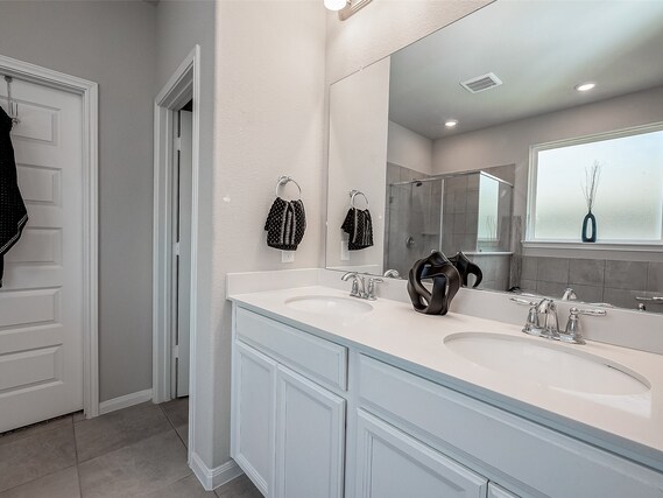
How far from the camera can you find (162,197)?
2092mm

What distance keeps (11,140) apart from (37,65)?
441 millimetres

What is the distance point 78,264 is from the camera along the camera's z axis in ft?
6.33

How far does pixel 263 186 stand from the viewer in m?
1.55

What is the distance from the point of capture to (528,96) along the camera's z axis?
3.57ft

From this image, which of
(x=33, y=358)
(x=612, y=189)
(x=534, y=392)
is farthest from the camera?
(x=33, y=358)

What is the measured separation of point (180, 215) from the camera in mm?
2150

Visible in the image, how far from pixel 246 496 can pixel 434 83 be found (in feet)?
6.59

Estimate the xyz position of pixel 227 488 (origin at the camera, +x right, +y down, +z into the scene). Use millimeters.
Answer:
(-477, 1096, 1436)

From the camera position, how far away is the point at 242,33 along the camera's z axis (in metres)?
1.44

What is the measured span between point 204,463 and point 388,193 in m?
1.56

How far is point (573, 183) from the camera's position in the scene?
97 cm

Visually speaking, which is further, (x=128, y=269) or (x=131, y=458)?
(x=128, y=269)

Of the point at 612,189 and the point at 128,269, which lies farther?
the point at 128,269

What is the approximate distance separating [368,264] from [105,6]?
2.24 meters

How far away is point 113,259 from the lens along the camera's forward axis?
201 cm

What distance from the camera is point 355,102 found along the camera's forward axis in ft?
5.60

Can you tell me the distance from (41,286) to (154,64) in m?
1.57

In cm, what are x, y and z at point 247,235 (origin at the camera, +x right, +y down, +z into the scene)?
(-40, -7, 150)

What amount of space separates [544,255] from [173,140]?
2210mm

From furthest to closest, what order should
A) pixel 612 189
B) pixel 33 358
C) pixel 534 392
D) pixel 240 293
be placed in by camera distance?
1. pixel 33 358
2. pixel 240 293
3. pixel 612 189
4. pixel 534 392

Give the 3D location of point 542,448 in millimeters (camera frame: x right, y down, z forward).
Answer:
(366, 346, 541)

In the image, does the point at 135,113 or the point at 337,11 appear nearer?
the point at 337,11
